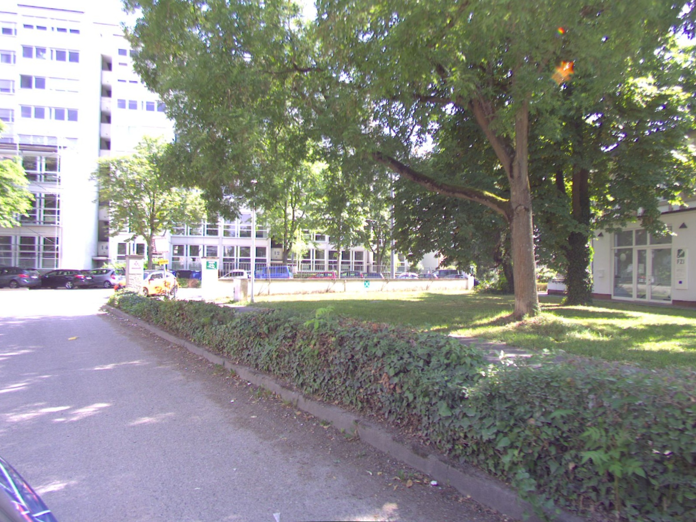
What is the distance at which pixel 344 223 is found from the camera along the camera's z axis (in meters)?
30.2

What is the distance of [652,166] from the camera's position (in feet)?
41.7

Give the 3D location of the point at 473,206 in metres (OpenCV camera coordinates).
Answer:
(3.85, -1.62, 13.25)

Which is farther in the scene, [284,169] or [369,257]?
[369,257]

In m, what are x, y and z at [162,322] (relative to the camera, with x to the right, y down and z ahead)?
(-4.03, 1.29, 9.46)

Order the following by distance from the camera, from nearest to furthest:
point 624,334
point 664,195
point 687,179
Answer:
point 624,334, point 687,179, point 664,195

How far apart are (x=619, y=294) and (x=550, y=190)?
12197 mm

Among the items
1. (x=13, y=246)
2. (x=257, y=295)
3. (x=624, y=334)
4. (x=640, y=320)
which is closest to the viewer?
(x=624, y=334)

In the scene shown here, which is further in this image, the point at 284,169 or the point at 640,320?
the point at 284,169

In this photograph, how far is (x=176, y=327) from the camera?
28.1ft

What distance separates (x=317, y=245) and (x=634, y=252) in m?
30.7

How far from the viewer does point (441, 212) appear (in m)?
14.0

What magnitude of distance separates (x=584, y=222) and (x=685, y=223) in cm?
736

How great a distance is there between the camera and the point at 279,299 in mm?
19047

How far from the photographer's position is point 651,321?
1009 cm

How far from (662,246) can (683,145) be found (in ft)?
22.7

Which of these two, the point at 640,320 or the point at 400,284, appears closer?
the point at 640,320

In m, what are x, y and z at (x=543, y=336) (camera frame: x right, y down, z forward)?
(3.60, 1.35, 7.94)

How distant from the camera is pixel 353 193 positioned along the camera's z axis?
51.1ft

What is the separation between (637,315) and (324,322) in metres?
8.46

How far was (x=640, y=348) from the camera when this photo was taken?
6.88m

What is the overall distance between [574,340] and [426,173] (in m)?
5.67

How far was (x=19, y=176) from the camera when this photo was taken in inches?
1239
